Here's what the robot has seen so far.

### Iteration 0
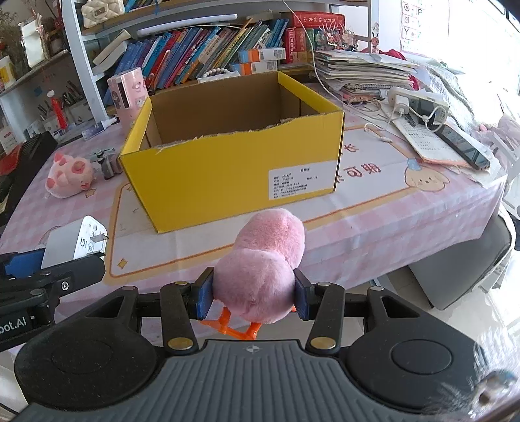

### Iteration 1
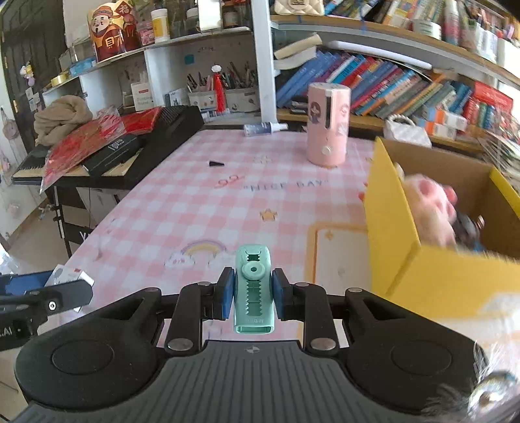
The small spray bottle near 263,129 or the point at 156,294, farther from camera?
small spray bottle near 263,129
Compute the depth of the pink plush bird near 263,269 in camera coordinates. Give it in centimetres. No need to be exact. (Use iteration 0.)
11
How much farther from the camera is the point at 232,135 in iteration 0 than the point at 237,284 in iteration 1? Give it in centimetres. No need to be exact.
11
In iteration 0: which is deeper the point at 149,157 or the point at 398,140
point at 398,140
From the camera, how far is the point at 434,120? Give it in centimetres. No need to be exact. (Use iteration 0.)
41
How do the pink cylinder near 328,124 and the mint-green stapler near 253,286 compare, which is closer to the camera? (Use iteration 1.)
mint-green stapler
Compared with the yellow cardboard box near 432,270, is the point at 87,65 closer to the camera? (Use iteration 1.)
No
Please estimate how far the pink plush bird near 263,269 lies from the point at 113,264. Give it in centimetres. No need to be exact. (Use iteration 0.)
24
